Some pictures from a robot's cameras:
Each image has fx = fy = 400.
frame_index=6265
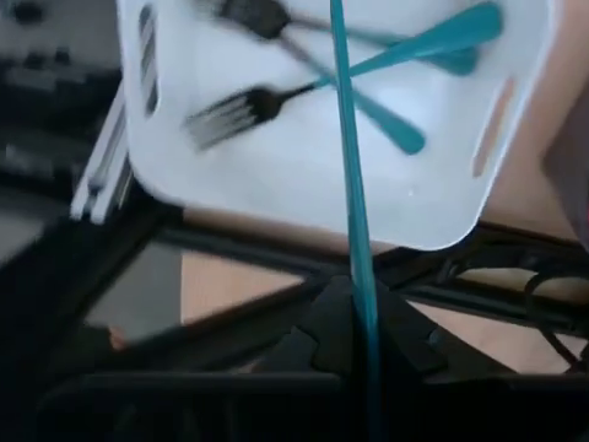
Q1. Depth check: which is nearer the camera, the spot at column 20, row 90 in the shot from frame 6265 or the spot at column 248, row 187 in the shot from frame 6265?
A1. The spot at column 248, row 187 in the shot from frame 6265

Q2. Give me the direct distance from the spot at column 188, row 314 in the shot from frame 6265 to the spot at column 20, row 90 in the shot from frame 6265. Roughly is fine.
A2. 242mm

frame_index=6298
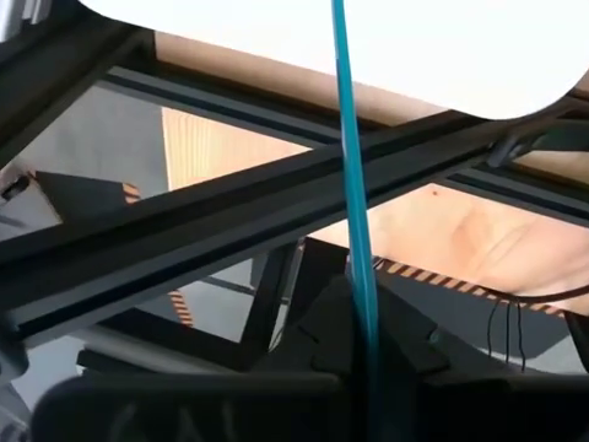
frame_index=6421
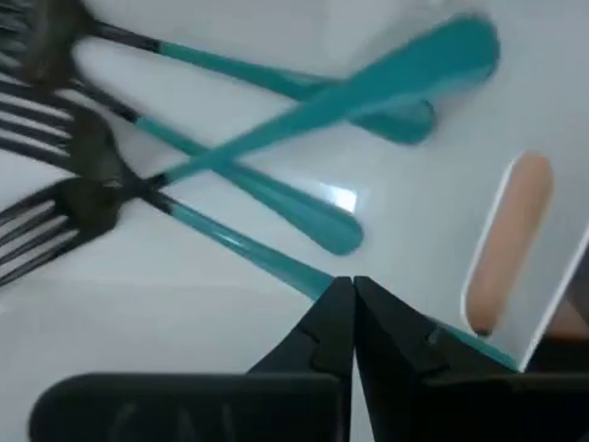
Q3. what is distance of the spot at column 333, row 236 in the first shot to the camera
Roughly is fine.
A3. 318mm

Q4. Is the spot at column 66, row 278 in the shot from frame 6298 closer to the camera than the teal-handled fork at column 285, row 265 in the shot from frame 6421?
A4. Yep

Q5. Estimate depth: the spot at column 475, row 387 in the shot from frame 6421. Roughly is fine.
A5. 42mm

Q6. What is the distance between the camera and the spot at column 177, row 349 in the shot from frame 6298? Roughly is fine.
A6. 495mm

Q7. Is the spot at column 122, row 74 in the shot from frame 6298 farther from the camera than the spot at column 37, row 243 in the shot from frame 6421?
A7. Yep

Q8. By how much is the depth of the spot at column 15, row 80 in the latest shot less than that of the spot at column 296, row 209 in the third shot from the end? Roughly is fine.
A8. 118mm

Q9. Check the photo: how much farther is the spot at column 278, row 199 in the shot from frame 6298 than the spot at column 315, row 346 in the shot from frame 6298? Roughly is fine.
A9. 61mm

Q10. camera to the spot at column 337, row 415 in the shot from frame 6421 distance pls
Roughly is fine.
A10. 36mm

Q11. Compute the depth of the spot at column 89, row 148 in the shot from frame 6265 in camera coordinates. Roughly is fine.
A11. 303mm

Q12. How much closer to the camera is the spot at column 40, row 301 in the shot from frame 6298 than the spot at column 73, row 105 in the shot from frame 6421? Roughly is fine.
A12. 56mm

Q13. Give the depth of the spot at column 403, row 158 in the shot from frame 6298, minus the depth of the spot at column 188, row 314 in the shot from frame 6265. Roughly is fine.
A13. -228mm

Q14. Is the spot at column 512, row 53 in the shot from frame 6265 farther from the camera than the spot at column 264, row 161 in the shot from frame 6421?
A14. Yep

